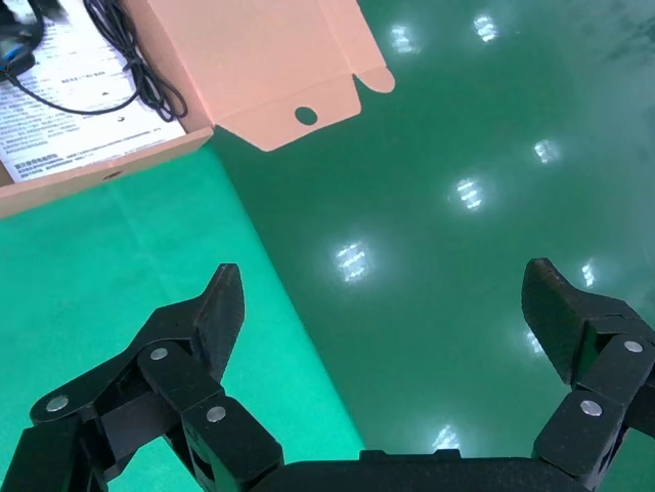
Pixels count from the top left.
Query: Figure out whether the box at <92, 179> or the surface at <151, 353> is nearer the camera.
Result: the surface at <151, 353>
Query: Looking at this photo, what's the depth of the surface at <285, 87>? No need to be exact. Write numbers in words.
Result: fifty-three centimetres
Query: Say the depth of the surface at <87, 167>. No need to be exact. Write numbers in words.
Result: thirty-six centimetres
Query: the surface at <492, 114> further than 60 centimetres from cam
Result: yep
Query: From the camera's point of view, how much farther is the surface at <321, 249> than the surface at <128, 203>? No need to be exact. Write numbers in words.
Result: eleven centimetres
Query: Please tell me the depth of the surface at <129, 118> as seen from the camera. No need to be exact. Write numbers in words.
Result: forty-three centimetres
